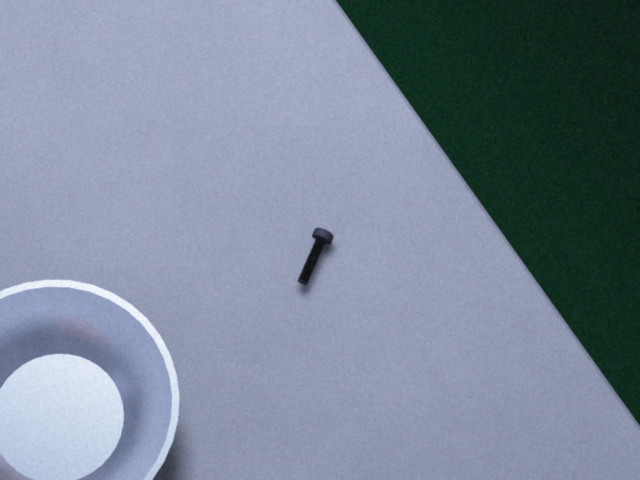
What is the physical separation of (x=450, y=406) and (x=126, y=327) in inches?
5.85

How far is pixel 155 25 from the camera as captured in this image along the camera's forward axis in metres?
0.931

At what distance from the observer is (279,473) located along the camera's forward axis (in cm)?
86.7

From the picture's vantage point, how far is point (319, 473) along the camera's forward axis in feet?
2.844

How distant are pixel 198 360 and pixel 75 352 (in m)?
0.055

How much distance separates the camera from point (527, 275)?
895 millimetres

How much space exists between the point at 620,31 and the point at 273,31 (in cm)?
25.4

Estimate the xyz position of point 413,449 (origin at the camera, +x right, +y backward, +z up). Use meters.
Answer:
(0.041, -0.870, -0.093)

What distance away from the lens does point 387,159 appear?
0.911m

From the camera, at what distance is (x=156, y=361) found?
0.856 m

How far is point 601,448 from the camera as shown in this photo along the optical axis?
0.871 metres

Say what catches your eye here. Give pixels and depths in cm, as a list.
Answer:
- bolt (315, 253): 89.0 cm

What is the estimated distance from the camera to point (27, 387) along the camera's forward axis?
87.4 centimetres

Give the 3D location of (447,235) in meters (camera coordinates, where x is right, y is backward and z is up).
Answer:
(0.059, -0.900, 0.002)

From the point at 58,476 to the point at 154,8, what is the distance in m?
0.229
